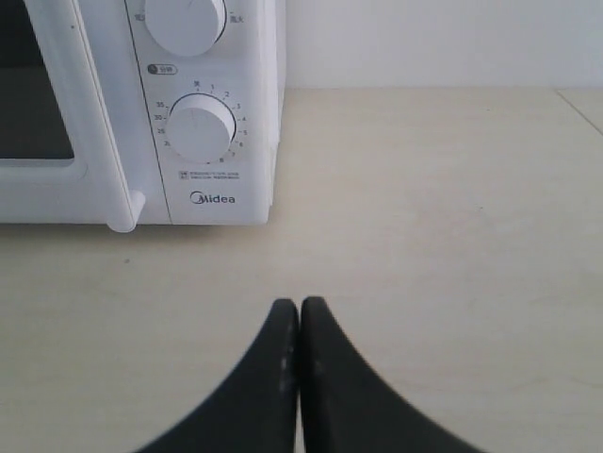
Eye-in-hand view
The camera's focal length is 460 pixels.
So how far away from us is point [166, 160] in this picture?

13.3 inches

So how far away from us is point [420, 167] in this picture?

19.6 inches

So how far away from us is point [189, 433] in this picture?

2.5 inches

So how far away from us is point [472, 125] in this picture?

22.7 inches

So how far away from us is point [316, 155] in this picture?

20.4 inches

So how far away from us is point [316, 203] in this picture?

17.5 inches

